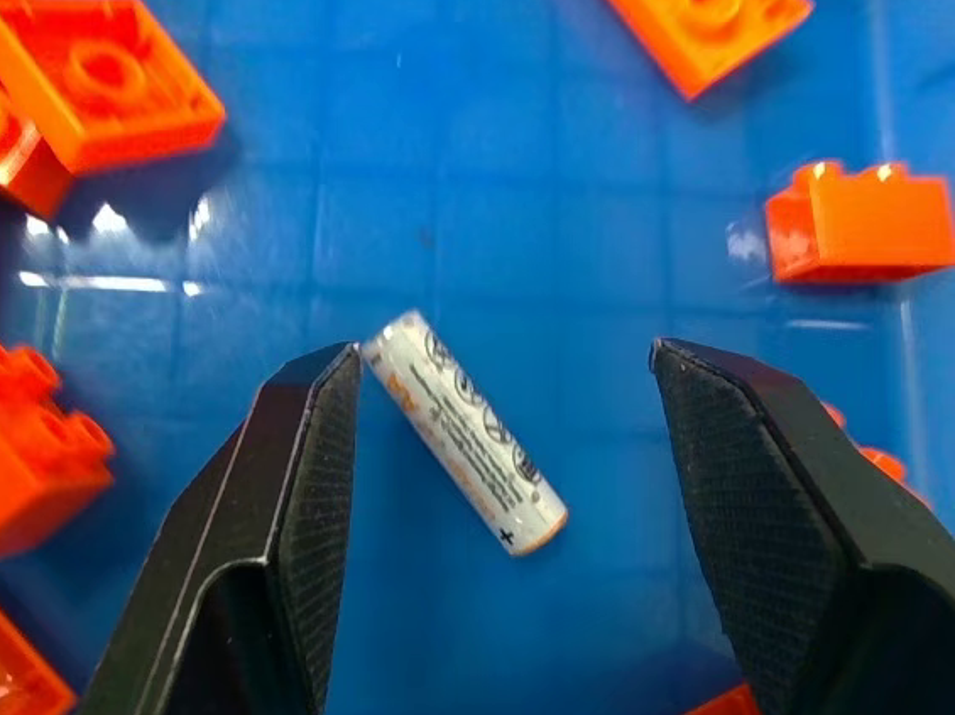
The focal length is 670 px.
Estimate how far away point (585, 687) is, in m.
0.12
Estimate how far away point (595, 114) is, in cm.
14.8
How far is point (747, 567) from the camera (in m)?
0.07
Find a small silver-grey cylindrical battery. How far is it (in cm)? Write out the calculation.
Location: (465, 433)
Edge pixels: (384, 327), (547, 542)
Size in pixels = sqrt((547 - 384)**2 + (542 - 327)**2) = 270 px
Real size ~ 4.8 cm
Depth = focal length * real size / size in pixels = 670 * 4.8 / 270 = 11.9 cm
